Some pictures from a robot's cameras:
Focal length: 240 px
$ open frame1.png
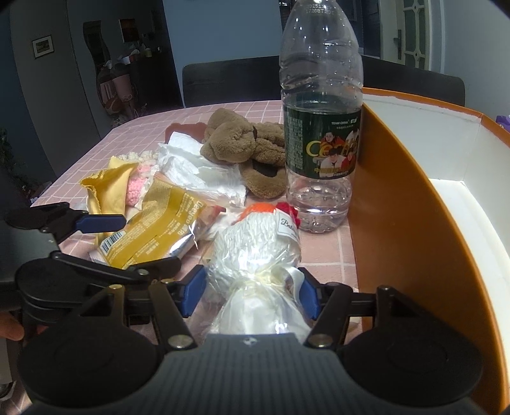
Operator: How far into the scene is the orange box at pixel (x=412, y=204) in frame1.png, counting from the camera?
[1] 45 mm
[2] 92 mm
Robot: 2
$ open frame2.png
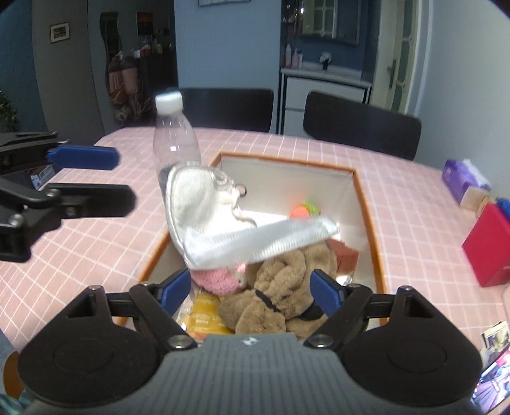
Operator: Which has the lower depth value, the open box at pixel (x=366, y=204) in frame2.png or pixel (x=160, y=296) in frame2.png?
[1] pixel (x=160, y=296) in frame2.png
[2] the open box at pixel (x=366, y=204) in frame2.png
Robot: 1
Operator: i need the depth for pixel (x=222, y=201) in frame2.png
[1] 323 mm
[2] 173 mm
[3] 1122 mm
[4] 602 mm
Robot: 1
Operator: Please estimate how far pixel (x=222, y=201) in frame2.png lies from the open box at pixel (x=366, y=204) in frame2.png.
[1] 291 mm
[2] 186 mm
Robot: 2
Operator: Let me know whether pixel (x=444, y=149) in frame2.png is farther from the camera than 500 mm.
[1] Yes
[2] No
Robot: 1
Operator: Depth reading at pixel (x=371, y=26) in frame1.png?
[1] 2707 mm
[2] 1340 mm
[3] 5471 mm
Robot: 2
